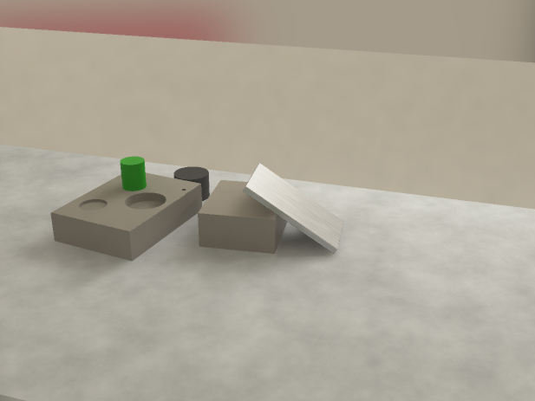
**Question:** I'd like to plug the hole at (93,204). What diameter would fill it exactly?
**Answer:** approx. 3.4 centimetres

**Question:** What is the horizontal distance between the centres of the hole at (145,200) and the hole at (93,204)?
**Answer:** approx. 6.4 centimetres

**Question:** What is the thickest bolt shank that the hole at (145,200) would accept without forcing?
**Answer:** approx. 5.2 centimetres

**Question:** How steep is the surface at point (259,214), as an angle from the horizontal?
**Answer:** approx. 1°

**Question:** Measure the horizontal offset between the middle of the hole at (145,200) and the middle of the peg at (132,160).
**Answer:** approx. 5.1 centimetres

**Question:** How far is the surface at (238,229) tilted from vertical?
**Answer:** approx. 0°

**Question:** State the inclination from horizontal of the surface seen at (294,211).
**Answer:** approx. 33°

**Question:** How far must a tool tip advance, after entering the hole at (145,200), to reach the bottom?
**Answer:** approx. 1.2 centimetres

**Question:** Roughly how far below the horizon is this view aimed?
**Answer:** approx. 24°

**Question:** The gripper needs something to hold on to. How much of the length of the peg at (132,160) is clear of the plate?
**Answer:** approx. 3.7 centimetres

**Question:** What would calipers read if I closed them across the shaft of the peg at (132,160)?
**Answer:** approx. 3.1 centimetres

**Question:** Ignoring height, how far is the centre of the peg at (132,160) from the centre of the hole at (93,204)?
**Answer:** approx. 7.1 centimetres

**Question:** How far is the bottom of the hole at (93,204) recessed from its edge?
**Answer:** approx. 0.4 centimetres

